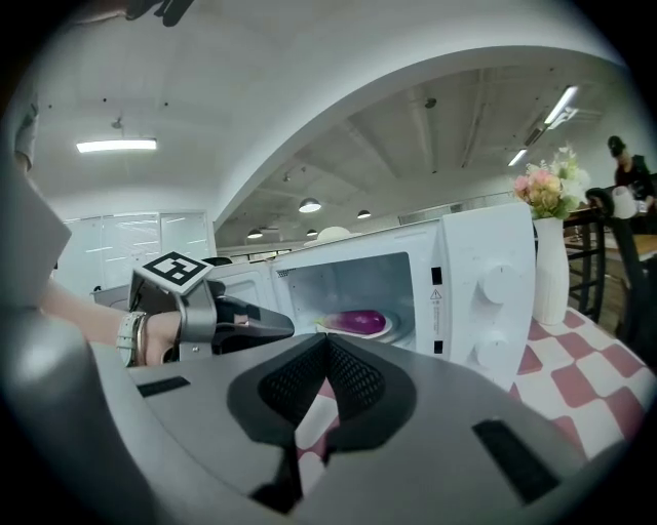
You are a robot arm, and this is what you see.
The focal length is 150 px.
1. When you look at this picture and think about how far things are from the camera, which would you say is nearer, the point at (x=343, y=130) or the point at (x=454, y=298)?
the point at (x=454, y=298)
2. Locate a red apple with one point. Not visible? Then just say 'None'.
None
3. Tell me the distance from the camera to the point at (x=194, y=338). No need to be exact.
9 centimeters
4. Locate the eggplant and estimate the distance from the camera (centimetres). Not visible? Then just say 'None'.
(x=355, y=320), 30 centimeters
